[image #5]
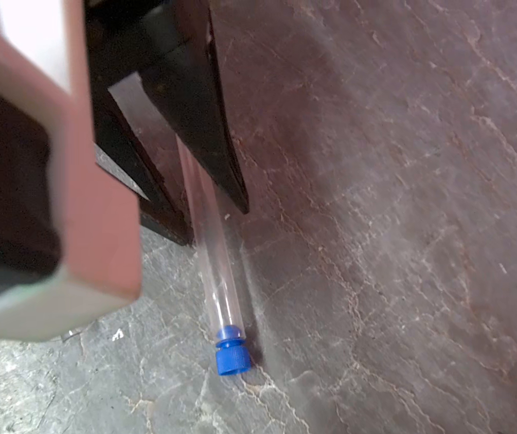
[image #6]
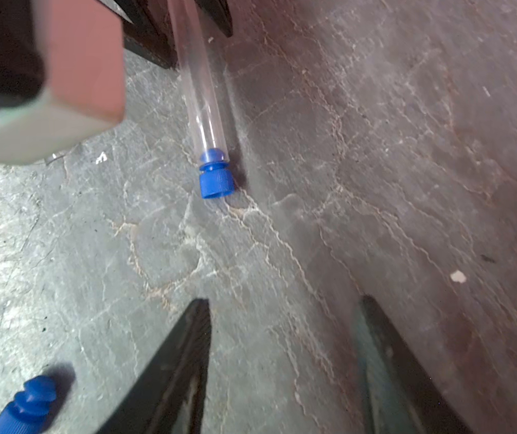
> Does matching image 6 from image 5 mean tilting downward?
yes
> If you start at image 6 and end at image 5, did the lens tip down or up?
up
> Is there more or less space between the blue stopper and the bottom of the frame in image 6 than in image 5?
more
